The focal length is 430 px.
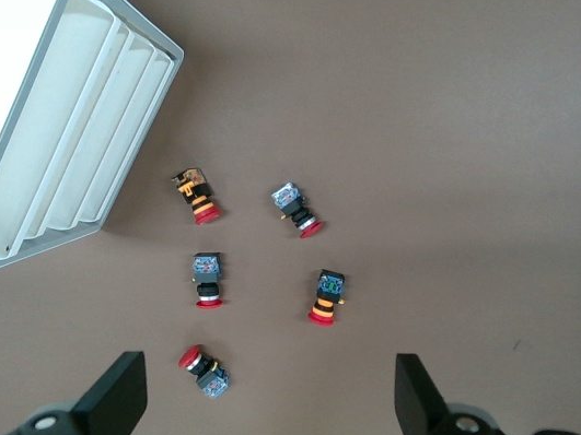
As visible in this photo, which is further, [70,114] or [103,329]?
[103,329]

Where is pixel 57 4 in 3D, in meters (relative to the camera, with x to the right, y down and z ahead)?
(-0.174, -0.159, 0.316)

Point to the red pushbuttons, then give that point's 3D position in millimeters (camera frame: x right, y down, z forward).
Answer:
[192,357], at (-145, 207, 624)

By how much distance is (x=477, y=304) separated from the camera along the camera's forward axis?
0.628m

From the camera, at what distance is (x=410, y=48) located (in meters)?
0.578

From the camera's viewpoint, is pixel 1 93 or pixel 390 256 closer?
pixel 1 93

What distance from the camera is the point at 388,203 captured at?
0.610m

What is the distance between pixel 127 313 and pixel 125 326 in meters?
0.022

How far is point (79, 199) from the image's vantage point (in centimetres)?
52.3

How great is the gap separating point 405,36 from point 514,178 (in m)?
0.254

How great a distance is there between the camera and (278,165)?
606 mm

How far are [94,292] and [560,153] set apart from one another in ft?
2.335

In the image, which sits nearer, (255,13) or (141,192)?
(255,13)

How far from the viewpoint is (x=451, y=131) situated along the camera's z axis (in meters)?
0.593

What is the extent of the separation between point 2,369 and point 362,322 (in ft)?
1.853

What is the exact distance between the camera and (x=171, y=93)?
0.595 meters

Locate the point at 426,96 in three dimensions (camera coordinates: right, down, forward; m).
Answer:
(0.189, -0.169, 0.587)

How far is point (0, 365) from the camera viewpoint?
2.173ft
